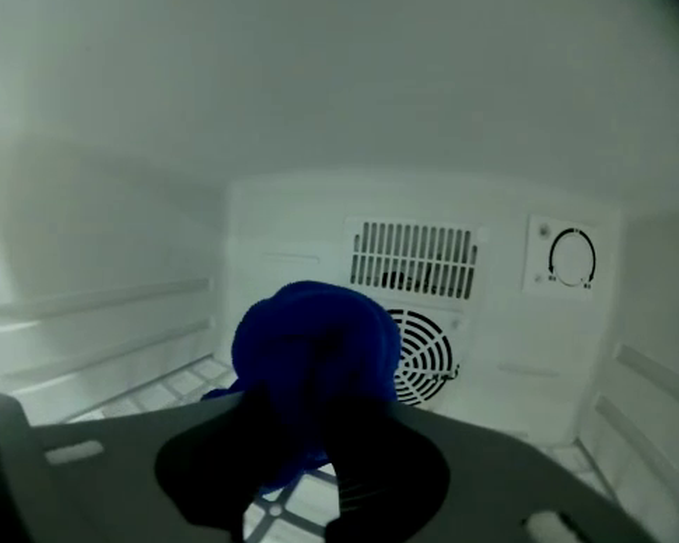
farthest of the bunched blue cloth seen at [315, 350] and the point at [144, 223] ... the point at [144, 223]
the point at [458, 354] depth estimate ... 14 centimetres
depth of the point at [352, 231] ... 15 centimetres
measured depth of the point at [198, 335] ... 17 centimetres
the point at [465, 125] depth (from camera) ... 9 centimetres
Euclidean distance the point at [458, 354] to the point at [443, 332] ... 2 centimetres
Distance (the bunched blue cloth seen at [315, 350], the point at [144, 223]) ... 15 centimetres
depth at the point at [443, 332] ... 14 centimetres
